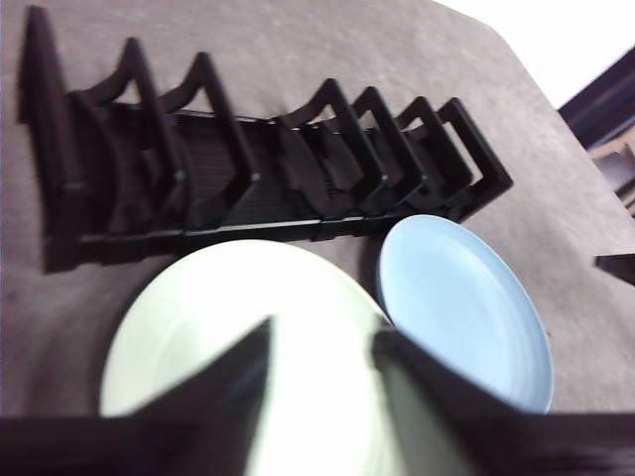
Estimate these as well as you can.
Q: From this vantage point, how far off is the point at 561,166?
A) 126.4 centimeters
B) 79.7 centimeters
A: B)
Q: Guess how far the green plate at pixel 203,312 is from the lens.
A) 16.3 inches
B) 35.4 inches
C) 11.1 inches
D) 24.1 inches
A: C)
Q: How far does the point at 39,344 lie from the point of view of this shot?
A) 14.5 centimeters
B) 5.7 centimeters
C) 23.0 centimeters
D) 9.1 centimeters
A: C)
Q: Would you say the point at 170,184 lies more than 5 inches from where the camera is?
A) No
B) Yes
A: B)
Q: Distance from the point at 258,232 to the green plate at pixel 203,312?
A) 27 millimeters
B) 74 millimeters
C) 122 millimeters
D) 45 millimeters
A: B)
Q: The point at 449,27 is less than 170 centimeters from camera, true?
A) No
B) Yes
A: B)
